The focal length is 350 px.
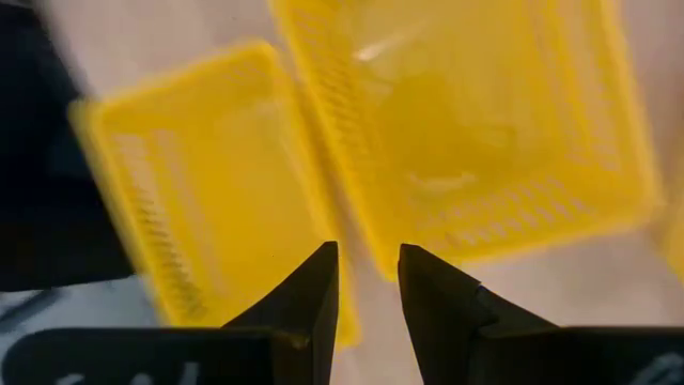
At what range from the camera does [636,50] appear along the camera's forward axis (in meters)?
0.161

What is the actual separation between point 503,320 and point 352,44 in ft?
0.521

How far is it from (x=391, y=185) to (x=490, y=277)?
79 millimetres

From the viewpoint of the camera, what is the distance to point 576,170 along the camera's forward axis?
0.176 metres

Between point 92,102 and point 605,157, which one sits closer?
point 605,157

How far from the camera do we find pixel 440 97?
18.0 cm

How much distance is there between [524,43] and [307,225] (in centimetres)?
15.1

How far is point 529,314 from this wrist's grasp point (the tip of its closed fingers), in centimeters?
5.2

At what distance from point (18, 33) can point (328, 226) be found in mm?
230

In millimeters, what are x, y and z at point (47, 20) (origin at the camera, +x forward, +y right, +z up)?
(213, -181, 107)

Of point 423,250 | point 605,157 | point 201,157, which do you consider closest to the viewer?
point 423,250

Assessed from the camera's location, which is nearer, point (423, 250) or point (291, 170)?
point (423, 250)

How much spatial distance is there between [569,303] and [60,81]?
341mm

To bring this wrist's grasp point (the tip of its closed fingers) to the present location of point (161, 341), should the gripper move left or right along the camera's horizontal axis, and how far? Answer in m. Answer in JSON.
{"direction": "left", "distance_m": 0.028}

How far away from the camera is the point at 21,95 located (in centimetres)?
22.8

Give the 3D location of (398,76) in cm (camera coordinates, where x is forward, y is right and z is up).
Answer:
(18.1, 3.1, 6.1)

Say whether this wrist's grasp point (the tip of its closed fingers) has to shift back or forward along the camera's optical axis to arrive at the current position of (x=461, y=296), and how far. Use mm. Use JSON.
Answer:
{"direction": "back", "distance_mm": 39}

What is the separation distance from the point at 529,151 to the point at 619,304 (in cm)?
10.3

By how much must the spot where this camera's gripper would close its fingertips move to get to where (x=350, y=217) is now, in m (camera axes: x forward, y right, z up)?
(0.099, -0.004, 0.004)

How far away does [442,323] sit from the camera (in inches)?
2.83

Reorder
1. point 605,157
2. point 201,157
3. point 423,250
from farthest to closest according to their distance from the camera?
point 201,157, point 605,157, point 423,250

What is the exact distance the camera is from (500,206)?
0.605ft

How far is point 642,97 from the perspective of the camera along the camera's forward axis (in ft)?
0.541

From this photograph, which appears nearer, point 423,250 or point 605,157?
point 423,250

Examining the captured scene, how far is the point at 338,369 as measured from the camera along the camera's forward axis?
0.238 metres

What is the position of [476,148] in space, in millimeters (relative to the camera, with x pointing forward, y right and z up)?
(182, 72, 24)

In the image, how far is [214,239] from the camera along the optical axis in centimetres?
22.9
